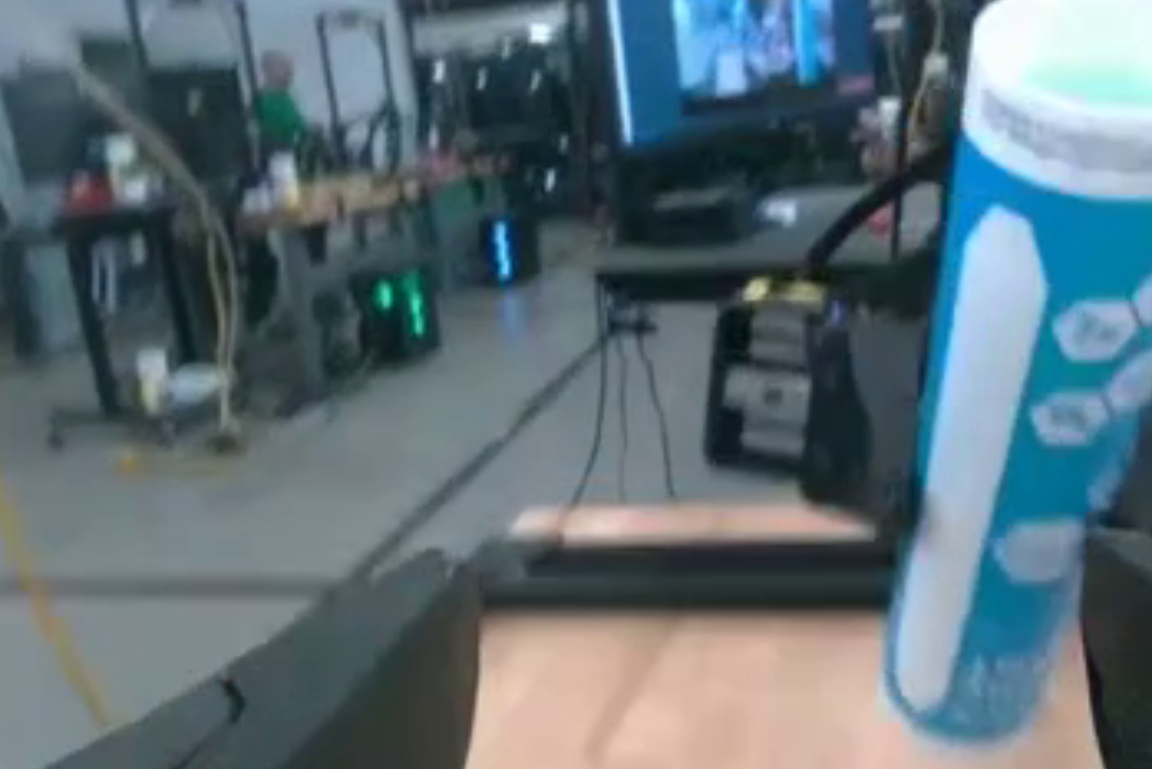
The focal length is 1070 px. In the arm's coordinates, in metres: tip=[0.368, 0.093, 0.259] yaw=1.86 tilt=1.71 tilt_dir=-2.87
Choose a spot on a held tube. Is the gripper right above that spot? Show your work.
Held tube: pixel (1057, 338)
Where the gripper would land: below the picture
Gap right in the picture ≈ 0.062 m
Gap up in the picture ≈ 0.092 m
Picture right, in the arm's axes = (cos(yaw), sin(yaw)) = (cos(1.86), sin(1.86)) = (-0.285, 0.958)
Picture up, in the arm's axes = (-sin(yaw), cos(yaw)) = (-0.958, -0.285)
Move = gap right · picture right + gap up · picture up = 0.062 · (-0.285, 0.958) + 0.092 · (-0.958, -0.285) = (-0.106, 0.033) m
New position = tip + move = (0.368, 0.093) + (-0.106, 0.033) = (0.262, 0.126) m
Distance to move = √((-0.106)² + 0.033²) = 0.111 m
Lined up (within 0.02 m)? 0.111 ≥ 0.02, so no
